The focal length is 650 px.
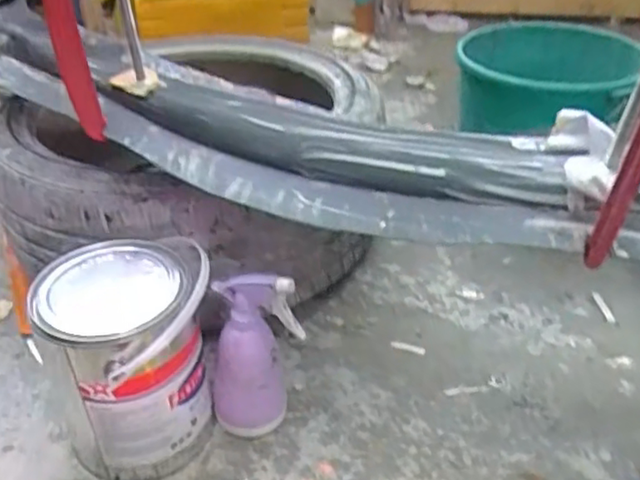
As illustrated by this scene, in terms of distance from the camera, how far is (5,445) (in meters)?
0.716

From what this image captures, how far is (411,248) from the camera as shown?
104.5 cm

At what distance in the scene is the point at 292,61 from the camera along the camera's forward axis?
1.102 m

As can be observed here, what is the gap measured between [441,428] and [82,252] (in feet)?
1.463

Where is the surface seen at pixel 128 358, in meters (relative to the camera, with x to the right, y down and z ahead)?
(-0.175, 0.108, 0.579)

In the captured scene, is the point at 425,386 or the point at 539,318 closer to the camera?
the point at 425,386

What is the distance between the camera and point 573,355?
0.855 meters

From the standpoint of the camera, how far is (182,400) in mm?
652

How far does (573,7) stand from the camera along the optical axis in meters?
2.113

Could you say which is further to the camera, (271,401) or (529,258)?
(529,258)

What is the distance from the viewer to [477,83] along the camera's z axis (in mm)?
1034

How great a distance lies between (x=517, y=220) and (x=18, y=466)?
0.584 meters

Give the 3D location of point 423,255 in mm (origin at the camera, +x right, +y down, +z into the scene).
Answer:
(162, 25, 1043)

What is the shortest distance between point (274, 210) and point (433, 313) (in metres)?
0.386

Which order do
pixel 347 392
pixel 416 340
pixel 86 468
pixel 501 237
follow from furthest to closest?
pixel 416 340 → pixel 347 392 → pixel 86 468 → pixel 501 237

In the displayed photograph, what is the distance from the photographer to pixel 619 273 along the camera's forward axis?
984 mm

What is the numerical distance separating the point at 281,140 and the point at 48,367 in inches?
17.04

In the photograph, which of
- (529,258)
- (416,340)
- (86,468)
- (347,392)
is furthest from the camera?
(529,258)

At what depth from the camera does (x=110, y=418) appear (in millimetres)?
629

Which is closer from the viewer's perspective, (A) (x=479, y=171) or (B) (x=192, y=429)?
(A) (x=479, y=171)

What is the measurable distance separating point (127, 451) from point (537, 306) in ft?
1.926

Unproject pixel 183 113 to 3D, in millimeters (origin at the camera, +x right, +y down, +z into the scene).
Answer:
(-148, -135, 686)

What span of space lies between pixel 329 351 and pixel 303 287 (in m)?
0.099
